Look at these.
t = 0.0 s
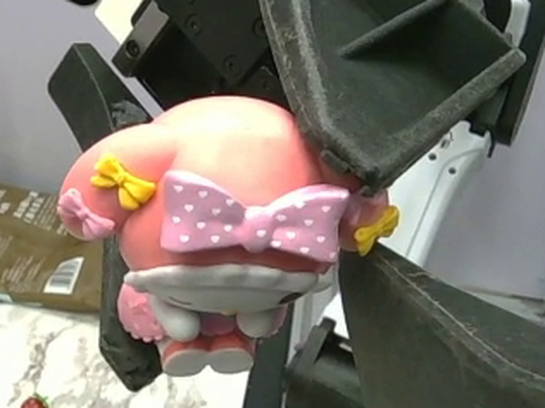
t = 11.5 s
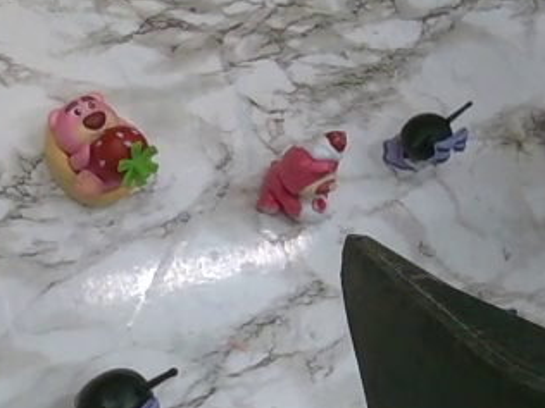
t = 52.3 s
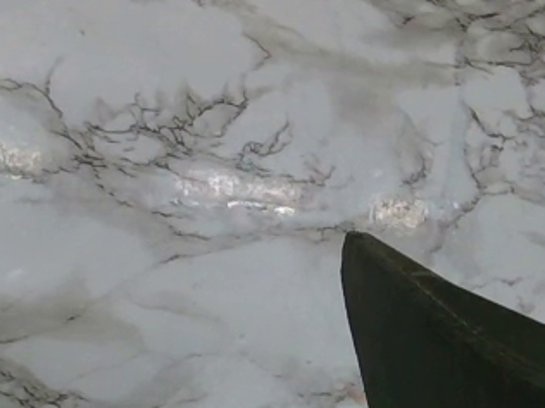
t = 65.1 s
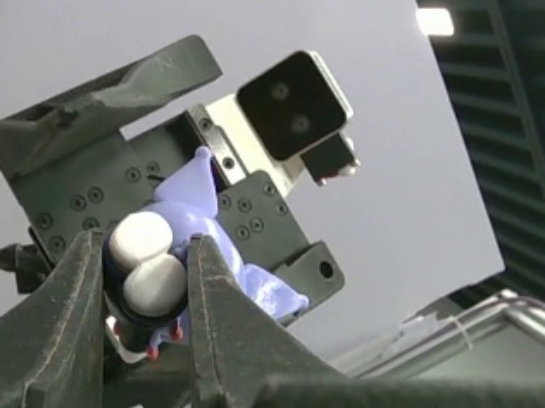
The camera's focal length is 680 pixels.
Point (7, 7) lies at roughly 69.5 centimetres from the camera.
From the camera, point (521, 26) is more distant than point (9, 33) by 310.6 centimetres.
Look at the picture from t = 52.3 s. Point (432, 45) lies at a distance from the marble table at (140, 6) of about 15.9 centimetres.
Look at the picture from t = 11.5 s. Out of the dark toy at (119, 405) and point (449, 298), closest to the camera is point (449, 298).
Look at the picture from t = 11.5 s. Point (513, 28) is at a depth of 59.6 centimetres.
